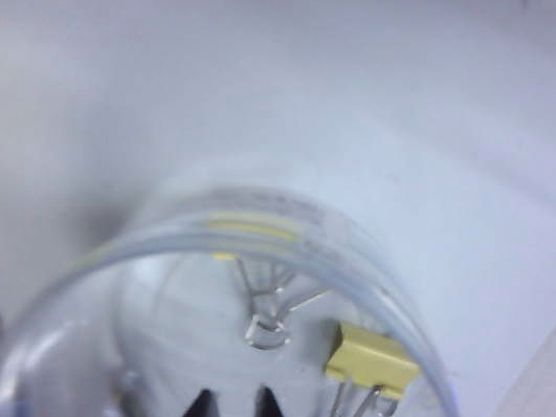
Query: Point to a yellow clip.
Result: (369, 360)
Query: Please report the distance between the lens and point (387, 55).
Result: 13.6 cm
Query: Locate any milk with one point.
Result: not in frame
